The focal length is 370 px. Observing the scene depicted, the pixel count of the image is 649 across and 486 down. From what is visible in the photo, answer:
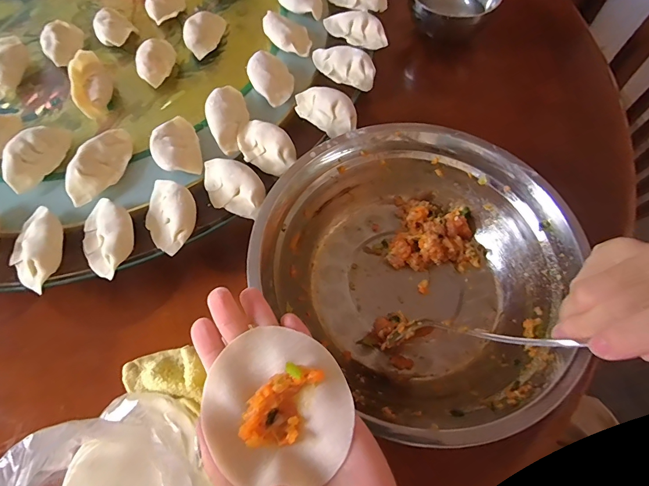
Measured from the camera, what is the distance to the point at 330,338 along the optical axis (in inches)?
12.11

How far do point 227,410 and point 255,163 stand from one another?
0.212m

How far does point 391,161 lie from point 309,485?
0.862 feet

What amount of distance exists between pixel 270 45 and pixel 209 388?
0.369m

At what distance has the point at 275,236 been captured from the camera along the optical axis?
0.292m

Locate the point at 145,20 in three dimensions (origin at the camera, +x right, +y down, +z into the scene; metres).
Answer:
(-0.209, -0.259, 0.426)

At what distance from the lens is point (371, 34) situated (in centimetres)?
40.2

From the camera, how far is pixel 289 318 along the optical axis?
0.693 ft

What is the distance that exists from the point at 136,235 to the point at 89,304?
85 mm

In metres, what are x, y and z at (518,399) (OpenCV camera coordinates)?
(0.125, 0.100, 0.235)

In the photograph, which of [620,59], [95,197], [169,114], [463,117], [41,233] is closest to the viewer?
[41,233]

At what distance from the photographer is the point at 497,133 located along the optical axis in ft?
1.506

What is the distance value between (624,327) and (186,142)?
337mm

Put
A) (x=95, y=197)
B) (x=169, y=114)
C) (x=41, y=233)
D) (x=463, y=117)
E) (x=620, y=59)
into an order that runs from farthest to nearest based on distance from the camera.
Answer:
(x=620, y=59) → (x=463, y=117) → (x=169, y=114) → (x=95, y=197) → (x=41, y=233)

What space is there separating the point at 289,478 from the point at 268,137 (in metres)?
0.256

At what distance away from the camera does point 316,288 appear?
32.7cm

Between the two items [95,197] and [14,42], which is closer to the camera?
[95,197]

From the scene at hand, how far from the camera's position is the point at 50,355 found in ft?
0.992

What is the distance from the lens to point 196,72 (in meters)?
0.395

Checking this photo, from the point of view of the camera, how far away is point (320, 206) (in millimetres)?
336

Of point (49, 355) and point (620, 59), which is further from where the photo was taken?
point (620, 59)

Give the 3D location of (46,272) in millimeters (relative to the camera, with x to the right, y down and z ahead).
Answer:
(-213, 23, 282)

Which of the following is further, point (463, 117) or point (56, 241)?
point (463, 117)
